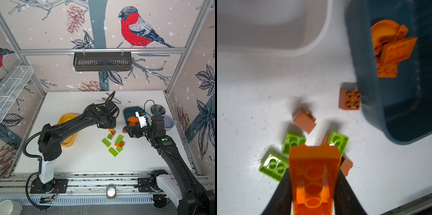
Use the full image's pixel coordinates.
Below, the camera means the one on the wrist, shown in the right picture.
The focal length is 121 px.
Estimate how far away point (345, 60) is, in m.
0.215
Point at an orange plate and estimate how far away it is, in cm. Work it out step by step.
Position in the image: (313, 167)
Edge pixels: (290, 178), (337, 178)
Size in pixels = 337 - 290 = 47 px
Physical size ≈ 3.0 cm
Depth = focal length · physical size / size in pixels = 121 · 3.0 / 47 = 7.7 cm
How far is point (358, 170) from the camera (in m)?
0.257
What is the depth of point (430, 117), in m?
0.223
